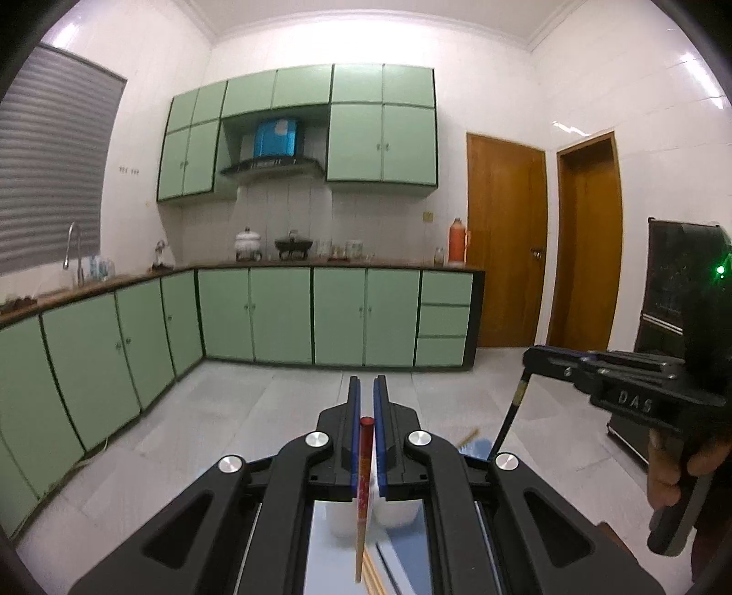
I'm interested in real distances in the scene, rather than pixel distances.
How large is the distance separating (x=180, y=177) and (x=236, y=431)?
6.605ft

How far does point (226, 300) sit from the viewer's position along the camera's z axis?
1.923 m

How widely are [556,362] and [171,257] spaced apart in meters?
2.854

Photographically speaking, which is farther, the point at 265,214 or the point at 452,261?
the point at 265,214

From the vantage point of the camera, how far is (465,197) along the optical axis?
2.283m

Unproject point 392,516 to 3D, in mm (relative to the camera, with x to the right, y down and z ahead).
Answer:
(40, 326, 325)

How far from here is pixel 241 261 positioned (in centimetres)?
202.8

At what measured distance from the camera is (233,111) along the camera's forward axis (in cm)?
171.6

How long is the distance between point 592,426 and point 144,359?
8.941 feet

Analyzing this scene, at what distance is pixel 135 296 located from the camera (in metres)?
1.192

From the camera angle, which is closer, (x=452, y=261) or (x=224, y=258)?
(x=452, y=261)

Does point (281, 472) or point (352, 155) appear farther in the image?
point (352, 155)

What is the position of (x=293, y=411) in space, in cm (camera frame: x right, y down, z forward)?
(-41.7, 64.7, 147.5)

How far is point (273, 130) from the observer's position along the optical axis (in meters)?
1.896

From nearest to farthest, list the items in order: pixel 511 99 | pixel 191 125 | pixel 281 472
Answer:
pixel 281 472 → pixel 191 125 → pixel 511 99

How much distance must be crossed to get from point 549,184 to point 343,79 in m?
2.124

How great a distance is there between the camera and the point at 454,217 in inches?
91.37

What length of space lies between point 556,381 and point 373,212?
2.064 metres

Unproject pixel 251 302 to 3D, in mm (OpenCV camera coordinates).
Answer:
(-833, 32, 1924)

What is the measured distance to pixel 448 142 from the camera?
2184mm

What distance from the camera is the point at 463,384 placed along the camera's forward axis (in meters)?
1.828

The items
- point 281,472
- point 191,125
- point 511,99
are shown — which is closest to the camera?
point 281,472

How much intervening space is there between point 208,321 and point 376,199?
170.2 centimetres
